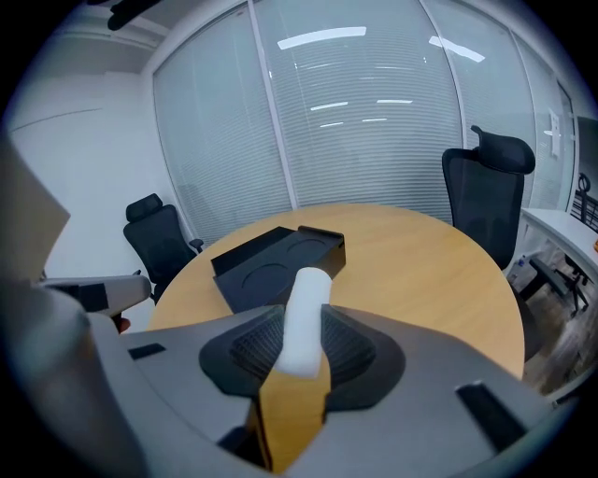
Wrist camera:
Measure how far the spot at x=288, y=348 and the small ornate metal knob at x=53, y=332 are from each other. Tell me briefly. I can't tell, because I don't see any small ornate metal knob.
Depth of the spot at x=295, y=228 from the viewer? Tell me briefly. Along the camera's viewing axis, the spot at x=295, y=228 is 54.9 cm out.
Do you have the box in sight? yes
